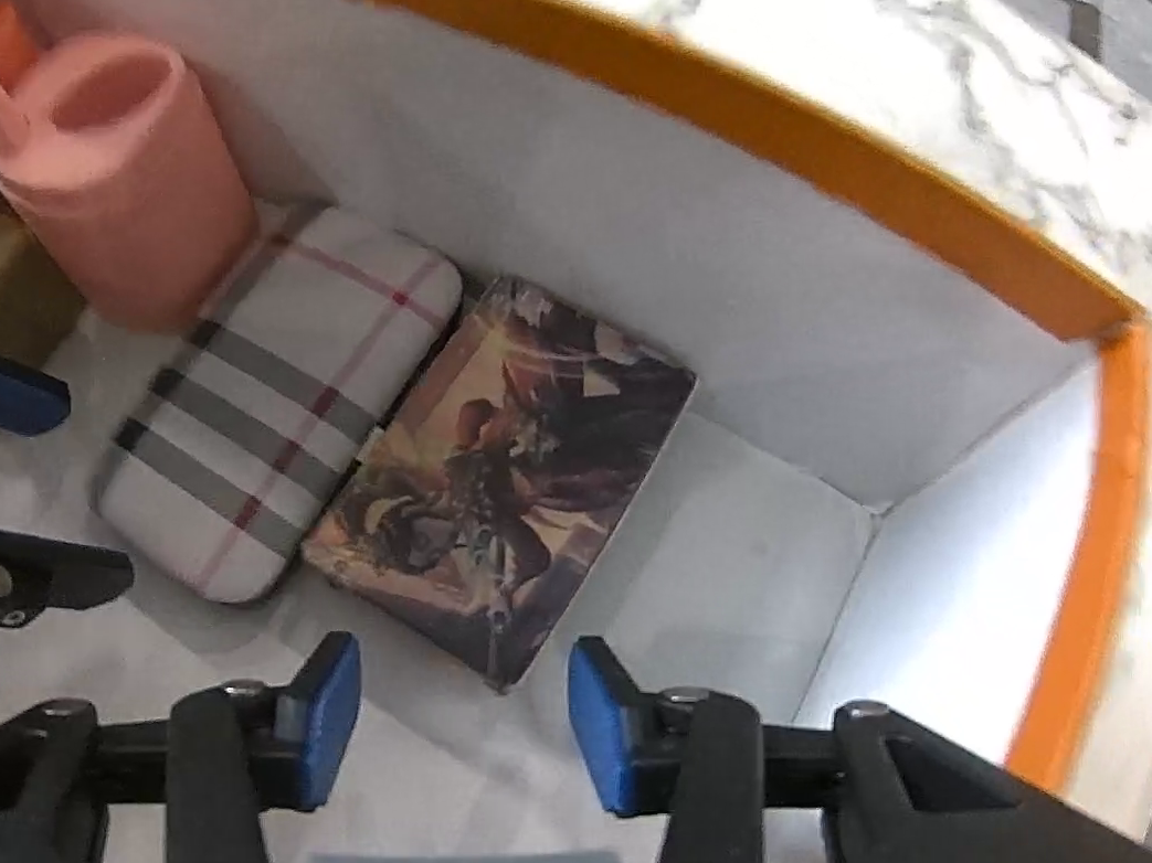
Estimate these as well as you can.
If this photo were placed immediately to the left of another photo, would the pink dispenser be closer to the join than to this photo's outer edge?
no

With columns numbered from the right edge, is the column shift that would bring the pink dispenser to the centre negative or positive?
negative

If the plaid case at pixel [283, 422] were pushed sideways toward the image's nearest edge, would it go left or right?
left

